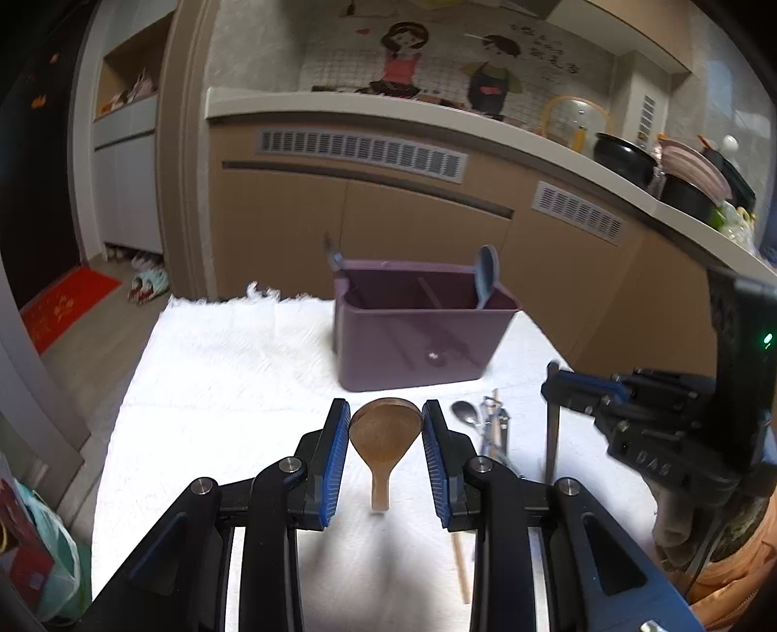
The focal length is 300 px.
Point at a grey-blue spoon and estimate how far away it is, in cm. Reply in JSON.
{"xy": [487, 275], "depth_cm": 33.1}
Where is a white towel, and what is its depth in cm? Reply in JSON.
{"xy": [233, 369], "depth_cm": 29.4}
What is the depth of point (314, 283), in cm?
94.1
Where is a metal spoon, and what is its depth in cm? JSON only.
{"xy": [464, 413], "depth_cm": 30.5}
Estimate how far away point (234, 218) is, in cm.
85.0
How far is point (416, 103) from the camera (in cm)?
55.1
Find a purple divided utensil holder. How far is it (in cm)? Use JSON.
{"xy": [418, 335], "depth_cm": 27.3}
